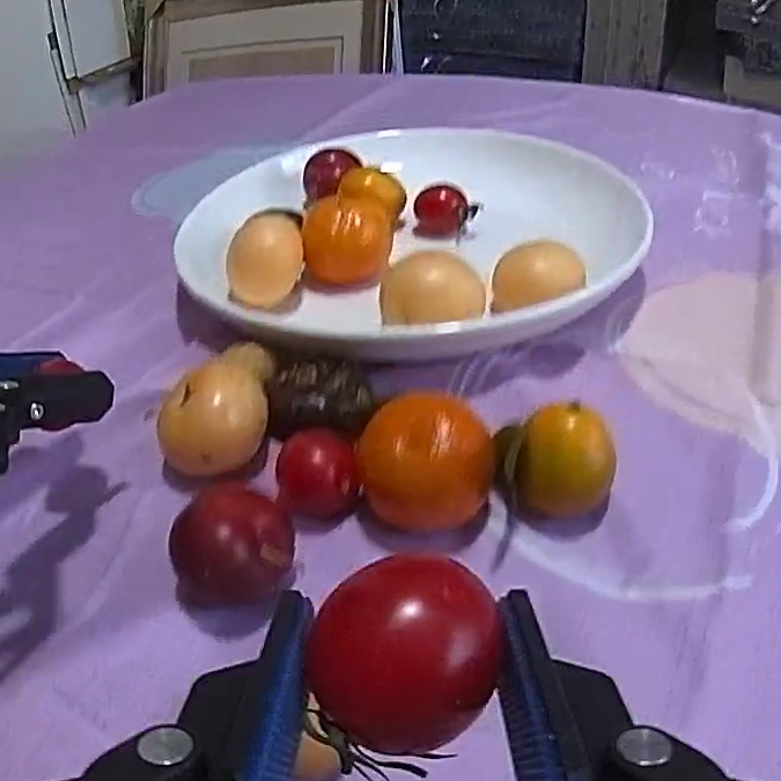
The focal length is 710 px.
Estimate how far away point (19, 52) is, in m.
1.24
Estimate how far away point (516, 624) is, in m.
0.11
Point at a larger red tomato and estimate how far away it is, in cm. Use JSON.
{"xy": [406, 651], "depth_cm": 10.0}
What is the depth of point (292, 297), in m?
0.35
